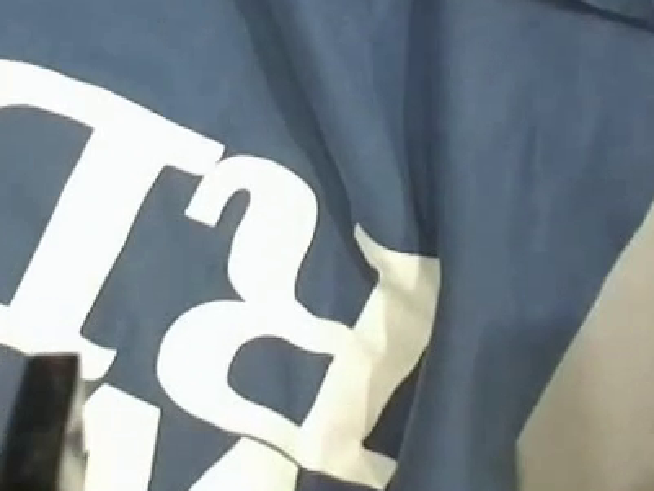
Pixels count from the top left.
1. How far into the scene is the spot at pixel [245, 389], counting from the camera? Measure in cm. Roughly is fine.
47 centimeters
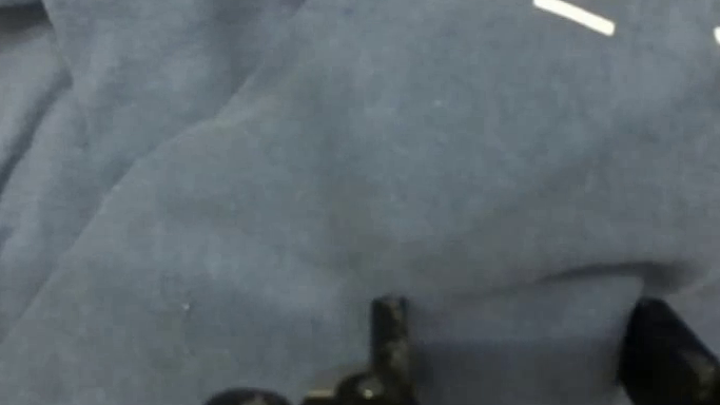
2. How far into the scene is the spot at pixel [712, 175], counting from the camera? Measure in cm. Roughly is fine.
14 centimeters
